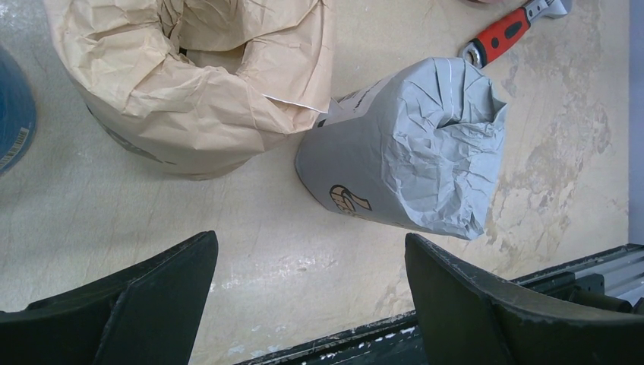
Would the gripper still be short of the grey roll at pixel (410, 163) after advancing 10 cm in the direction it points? no
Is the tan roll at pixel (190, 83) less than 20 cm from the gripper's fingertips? yes
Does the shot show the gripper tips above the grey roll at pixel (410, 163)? no
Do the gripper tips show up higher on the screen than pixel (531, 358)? yes
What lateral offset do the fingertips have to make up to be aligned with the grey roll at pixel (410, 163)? right by 5.2 cm
